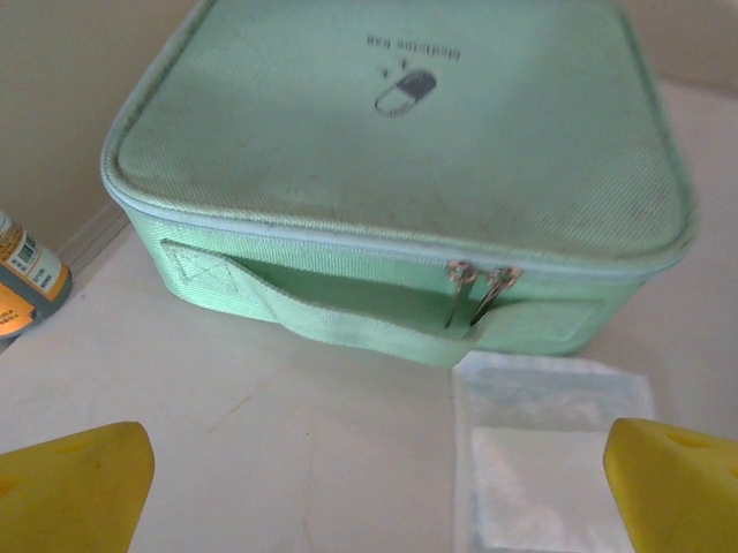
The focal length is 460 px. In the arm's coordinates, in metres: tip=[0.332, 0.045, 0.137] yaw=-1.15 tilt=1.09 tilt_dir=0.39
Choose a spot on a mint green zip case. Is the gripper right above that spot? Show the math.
Mint green zip case: at (404, 173)
Going straight down, the gripper lands at: (359, 528)
Offset right in the image ≈ 0.015 m
Offset up in the image ≈ 0.119 m
Image right, in the arm's axes = (cos(yaw), sin(yaw)) = (cos(-1.15), sin(-1.15)) = (0.408, -0.913)
Image up, in the arm's axes = (-sin(yaw), cos(yaw)) = (0.913, 0.408)
Move = offset right × image right + offset up × image up = 0.015 × (0.408, -0.913) + 0.119 × (0.913, 0.408) = (0.115, 0.035) m
Target = tip + move = (0.332, 0.045) + (0.115, 0.035) = (0.447, 0.080) m
Distance to move = √(0.115² + 0.035²) = 0.120 m
Lined up (within 0.02 m)? 0.120 ≥ 0.02, so no
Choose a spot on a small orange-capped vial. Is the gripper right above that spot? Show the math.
Small orange-capped vial: at (25, 282)
Going straight down, the gripper lands at: (359, 528)
Offset right in the image ≈ -0.171 m
Offset up in the image ≈ 0.105 m
Image right, in the arm's axes = (cos(yaw), sin(yaw)) = (cos(-1.15), sin(-1.15)) = (0.408, -0.913)
Image up, in the arm's axes = (-sin(yaw), cos(yaw)) = (0.913, 0.408)
Move = offset right × image right + offset up × image up = -0.171 × (0.408, -0.913) + 0.105 × (0.913, 0.408) = (0.026, 0.199) m
Target = tip + move = (0.332, 0.045) + (0.026, 0.199) = (0.358, 0.244) m
Distance to move = √(0.026² + 0.199²) = 0.201 m
Lined up (within 0.02 m)? 0.201 ≥ 0.02, so no
